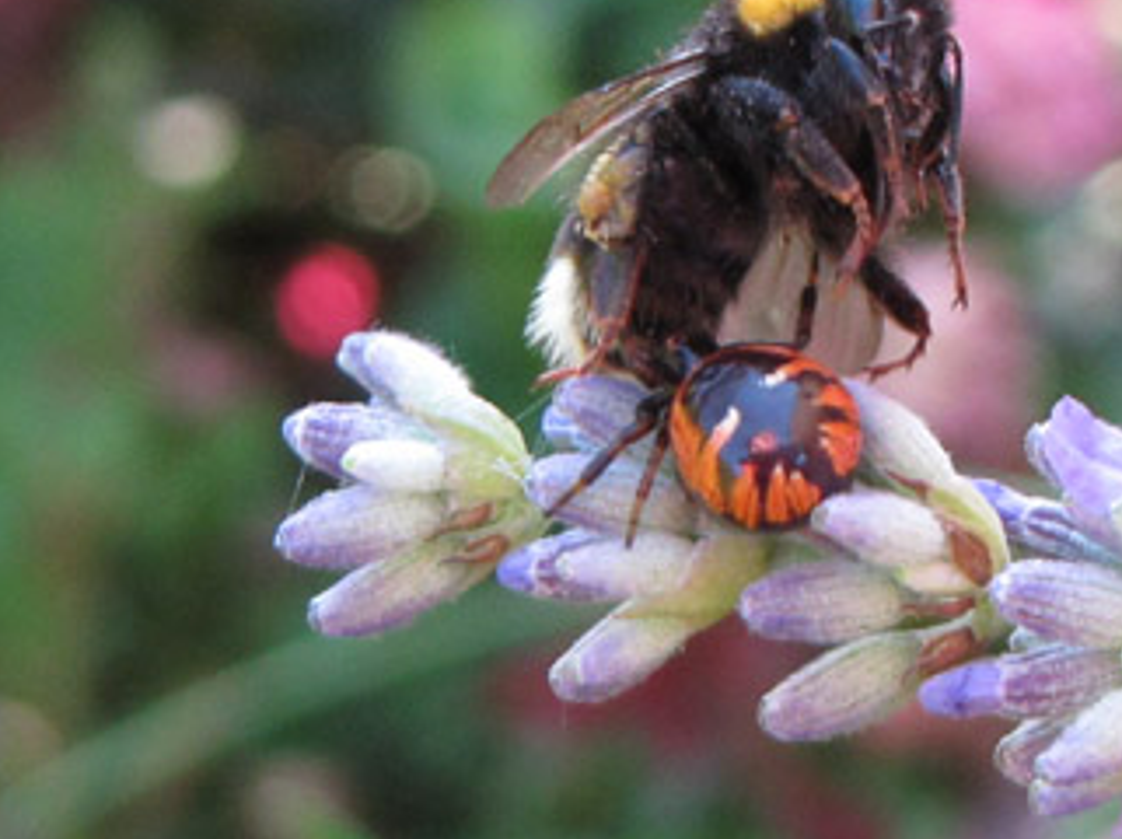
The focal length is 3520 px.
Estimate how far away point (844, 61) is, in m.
0.129
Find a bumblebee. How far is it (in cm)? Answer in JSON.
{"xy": [756, 180], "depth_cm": 13.2}
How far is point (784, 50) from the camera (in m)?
0.132
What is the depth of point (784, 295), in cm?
13.4
